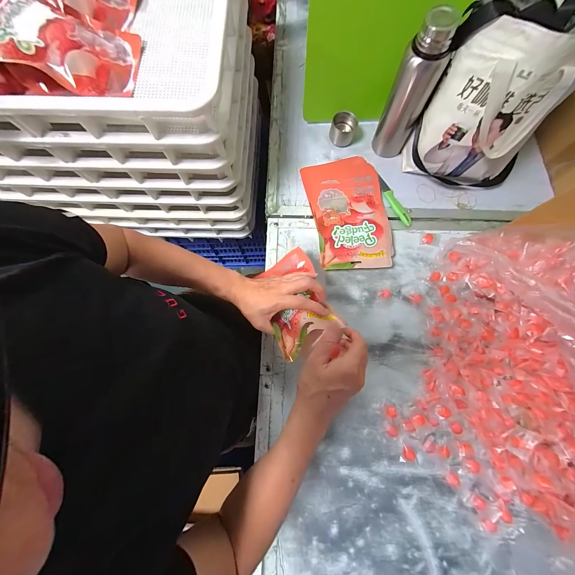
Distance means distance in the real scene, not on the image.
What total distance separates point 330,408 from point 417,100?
583 mm

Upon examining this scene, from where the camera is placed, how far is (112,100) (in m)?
0.349

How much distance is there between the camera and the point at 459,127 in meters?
0.472

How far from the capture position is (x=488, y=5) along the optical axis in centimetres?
35.9

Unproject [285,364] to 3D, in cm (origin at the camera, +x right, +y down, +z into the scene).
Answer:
(-0.4, 15.9, 50.6)

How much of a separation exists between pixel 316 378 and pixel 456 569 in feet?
1.487

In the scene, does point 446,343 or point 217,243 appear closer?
point 446,343

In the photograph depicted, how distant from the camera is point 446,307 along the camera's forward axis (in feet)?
1.695

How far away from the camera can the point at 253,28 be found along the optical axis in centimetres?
78.7

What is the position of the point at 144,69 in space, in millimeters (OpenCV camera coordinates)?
(-247, -377, 423)

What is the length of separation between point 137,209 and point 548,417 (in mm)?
968

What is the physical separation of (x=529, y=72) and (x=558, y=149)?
33.0 centimetres

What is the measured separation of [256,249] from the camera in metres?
1.035

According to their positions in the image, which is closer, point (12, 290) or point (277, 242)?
point (12, 290)

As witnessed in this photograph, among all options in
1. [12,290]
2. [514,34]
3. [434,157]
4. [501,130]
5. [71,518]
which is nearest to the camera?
[12,290]

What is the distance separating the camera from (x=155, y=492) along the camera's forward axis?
28.1cm

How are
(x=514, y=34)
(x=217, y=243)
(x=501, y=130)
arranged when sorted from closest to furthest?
(x=514, y=34)
(x=501, y=130)
(x=217, y=243)

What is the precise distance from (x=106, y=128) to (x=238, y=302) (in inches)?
14.54

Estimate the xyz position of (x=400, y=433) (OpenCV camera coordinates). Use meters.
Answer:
(0.212, 0.275, 0.460)

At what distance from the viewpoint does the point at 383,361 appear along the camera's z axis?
19.83 inches

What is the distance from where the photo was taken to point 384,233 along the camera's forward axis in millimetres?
541

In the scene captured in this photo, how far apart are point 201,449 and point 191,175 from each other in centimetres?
50.5

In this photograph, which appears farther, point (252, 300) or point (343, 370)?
point (252, 300)
